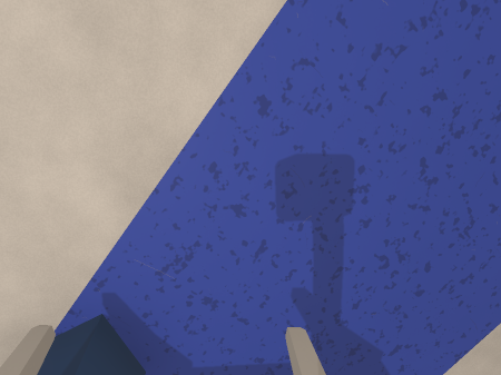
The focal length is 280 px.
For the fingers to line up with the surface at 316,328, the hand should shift 0.08 meters to the right.
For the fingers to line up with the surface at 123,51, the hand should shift 0.02 meters to the left.
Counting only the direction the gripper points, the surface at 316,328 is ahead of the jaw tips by 0.04 meters.
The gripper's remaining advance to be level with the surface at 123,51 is 0.06 meters.
